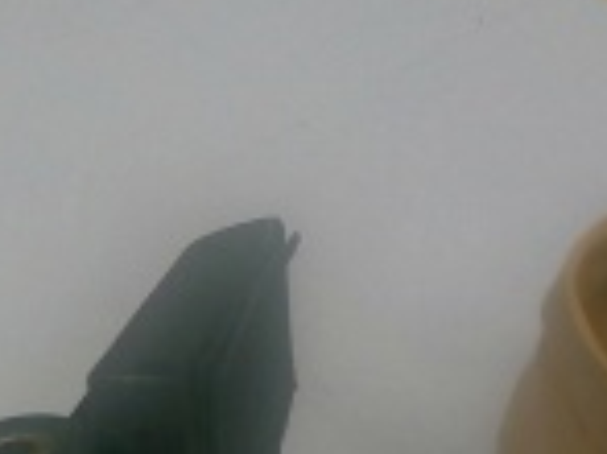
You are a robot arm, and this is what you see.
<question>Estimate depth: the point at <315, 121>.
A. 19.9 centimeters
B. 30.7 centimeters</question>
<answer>B</answer>
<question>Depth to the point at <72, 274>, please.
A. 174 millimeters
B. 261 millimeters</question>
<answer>B</answer>
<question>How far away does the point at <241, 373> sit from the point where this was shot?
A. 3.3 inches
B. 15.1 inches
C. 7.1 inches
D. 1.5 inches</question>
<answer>A</answer>
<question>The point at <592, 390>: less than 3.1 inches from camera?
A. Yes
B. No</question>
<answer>B</answer>
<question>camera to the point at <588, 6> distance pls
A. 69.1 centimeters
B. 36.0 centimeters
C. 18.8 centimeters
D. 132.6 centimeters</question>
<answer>B</answer>
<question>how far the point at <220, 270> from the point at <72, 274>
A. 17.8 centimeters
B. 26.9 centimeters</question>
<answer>A</answer>
